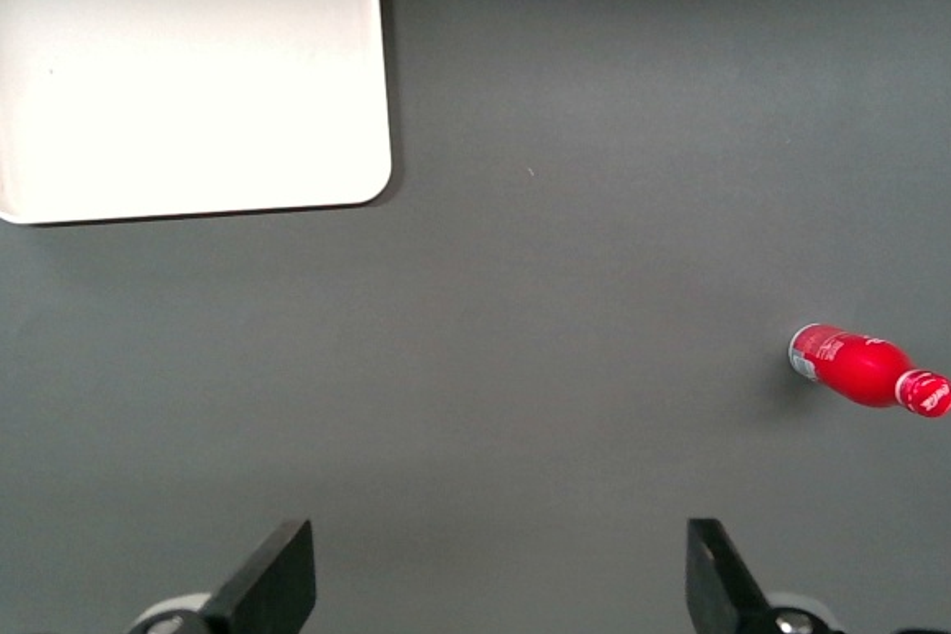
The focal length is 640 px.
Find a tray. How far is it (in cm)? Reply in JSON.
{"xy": [191, 74], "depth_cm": 55.5}
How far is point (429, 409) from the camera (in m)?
0.581
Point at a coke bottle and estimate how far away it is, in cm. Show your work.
Position in the image: (864, 370)
Opposite edges: (864, 404), (881, 341)
Size in pixels = √((881 - 864)² + (404 - 341)²) = 65 px
Real size ≈ 4.9 cm
Depth = focal length × real size / size in pixels = 640 × 4.9 / 65 = 48.2 cm
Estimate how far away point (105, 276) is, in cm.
57.2
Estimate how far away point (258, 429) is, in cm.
58.3
